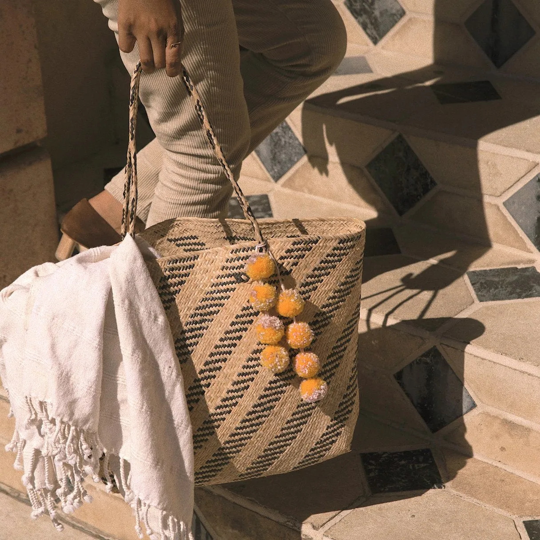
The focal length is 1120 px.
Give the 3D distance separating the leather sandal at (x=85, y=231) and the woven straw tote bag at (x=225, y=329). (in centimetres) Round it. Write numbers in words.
Fifty-three centimetres
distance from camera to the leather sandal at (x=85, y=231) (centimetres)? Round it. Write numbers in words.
One hundred ninety-seven centimetres
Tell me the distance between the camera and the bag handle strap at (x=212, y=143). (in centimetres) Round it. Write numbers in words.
One hundred fifty-six centimetres
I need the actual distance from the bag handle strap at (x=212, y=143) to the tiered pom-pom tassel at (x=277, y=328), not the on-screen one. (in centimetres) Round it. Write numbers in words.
Twenty-seven centimetres
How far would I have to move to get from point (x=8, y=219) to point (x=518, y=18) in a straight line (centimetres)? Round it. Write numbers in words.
One hundred eighteen centimetres
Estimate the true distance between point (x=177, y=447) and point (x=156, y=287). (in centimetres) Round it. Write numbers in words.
Twenty-three centimetres
